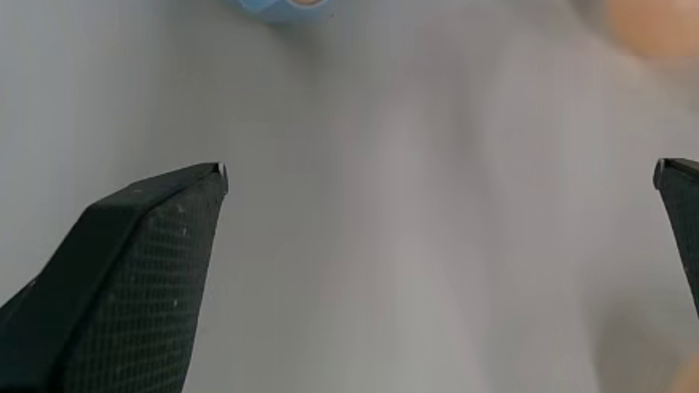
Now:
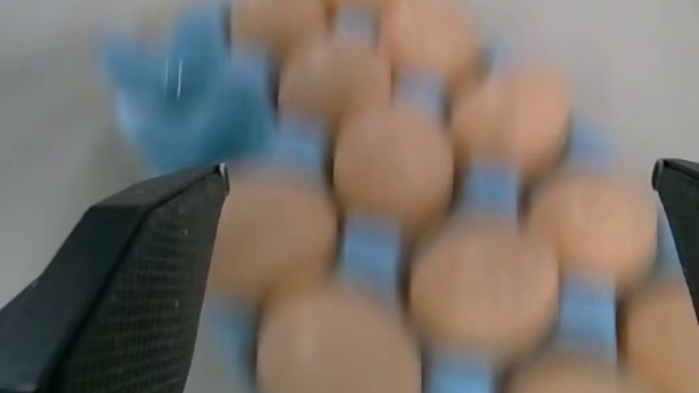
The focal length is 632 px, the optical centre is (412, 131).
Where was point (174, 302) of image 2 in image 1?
on the gripper
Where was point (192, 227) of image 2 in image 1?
on the gripper
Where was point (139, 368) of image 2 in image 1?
on the gripper
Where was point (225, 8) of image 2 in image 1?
out of view
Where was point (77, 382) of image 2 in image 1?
on the gripper
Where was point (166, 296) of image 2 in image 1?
on the gripper
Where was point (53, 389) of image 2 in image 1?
on the gripper
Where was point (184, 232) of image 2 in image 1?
on the gripper
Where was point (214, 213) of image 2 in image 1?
on the gripper
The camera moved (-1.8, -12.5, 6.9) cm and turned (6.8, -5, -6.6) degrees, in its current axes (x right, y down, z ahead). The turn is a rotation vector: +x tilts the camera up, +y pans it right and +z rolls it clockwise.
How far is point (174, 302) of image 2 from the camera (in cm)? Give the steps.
Match in image 1: it moves with the camera, so can't triangulate
Estimated depth ≈ 7.9 cm
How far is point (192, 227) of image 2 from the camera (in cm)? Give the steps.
Match in image 1: it moves with the camera, so can't triangulate
Estimated depth ≈ 8.8 cm
